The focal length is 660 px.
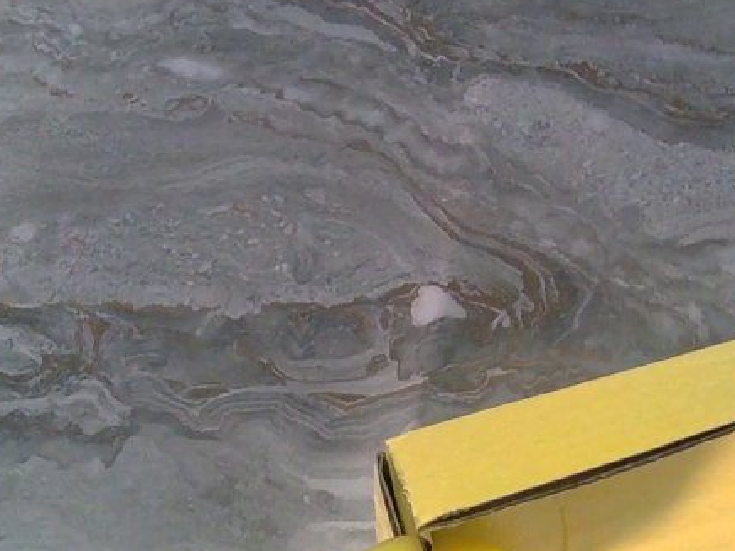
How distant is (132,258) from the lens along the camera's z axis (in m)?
0.286

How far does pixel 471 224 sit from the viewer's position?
28.5cm

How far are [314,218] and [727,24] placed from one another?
244mm

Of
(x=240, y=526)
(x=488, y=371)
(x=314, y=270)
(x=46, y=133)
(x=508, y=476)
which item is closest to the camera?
(x=508, y=476)

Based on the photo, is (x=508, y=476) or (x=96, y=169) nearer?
(x=508, y=476)

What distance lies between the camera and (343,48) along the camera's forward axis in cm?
34.7

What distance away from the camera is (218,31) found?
0.358m

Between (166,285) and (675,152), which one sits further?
(675,152)

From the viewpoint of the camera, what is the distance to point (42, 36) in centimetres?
36.2

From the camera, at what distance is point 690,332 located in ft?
0.829

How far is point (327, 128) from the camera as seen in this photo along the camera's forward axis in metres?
0.318

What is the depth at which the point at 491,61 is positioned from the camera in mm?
337

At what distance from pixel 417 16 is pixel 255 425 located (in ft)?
0.761

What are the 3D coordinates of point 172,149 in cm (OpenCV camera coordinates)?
(-8.9, -5.8, 31.7)

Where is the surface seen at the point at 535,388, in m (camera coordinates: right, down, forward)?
(0.064, 0.043, 0.245)

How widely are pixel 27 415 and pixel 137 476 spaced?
0.051 metres

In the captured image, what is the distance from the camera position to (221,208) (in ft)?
0.976

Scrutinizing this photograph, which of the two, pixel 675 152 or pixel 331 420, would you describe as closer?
pixel 331 420

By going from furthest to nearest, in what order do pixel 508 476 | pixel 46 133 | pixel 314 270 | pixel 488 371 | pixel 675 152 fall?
pixel 46 133 > pixel 675 152 > pixel 314 270 > pixel 488 371 > pixel 508 476

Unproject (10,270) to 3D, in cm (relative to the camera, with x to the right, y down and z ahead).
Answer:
(-14.8, -0.2, 28.7)

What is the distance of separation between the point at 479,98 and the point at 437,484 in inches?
10.52

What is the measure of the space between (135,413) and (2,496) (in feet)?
0.170

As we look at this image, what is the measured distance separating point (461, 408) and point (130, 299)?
141mm
